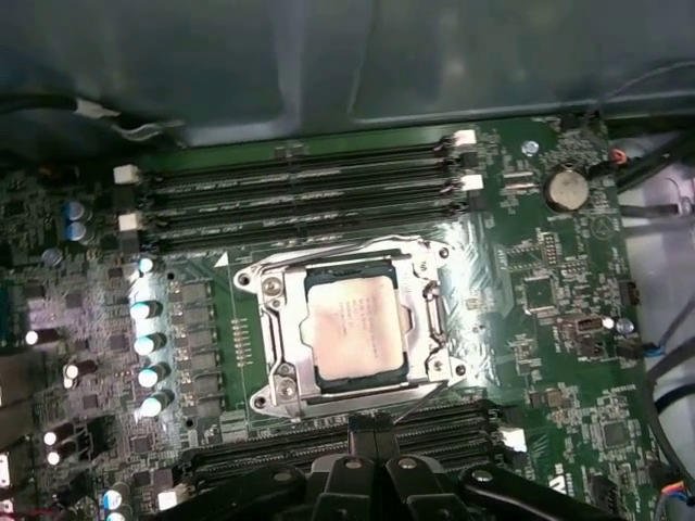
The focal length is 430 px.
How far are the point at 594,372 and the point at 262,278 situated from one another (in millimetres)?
168

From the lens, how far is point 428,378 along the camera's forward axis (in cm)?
19.7

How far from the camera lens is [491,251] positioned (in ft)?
0.686

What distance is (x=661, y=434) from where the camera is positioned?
8.05 inches

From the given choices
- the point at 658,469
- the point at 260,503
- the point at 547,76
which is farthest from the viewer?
the point at 658,469

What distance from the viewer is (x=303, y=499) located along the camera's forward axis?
10.1 cm

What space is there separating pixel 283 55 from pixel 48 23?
2.48 inches

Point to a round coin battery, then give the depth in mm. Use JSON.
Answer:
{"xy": [567, 189], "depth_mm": 208}

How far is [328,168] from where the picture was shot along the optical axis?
0.661ft

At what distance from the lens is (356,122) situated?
0.197m

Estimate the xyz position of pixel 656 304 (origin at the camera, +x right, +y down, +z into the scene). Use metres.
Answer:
(0.168, 0.021, 0.231)

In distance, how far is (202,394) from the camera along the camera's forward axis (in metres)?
0.190

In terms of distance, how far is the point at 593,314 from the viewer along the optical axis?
21.3 centimetres

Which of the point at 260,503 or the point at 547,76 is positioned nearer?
the point at 260,503

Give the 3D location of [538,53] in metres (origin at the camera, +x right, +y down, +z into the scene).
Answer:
(0.070, -0.077, 0.155)

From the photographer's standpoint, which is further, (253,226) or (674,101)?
(674,101)

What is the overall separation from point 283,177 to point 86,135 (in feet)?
0.267

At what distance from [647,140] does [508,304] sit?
129 mm
